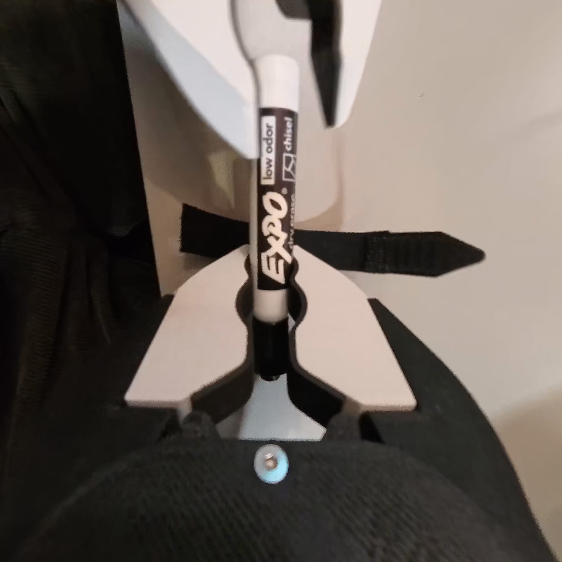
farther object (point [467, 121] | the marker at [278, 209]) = point [467, 121]
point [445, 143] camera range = 7.1 inches
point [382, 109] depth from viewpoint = 6.7 inches
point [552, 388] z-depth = 8.1 inches
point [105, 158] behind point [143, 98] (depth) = 2.8 inches
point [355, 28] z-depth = 3.1 inches
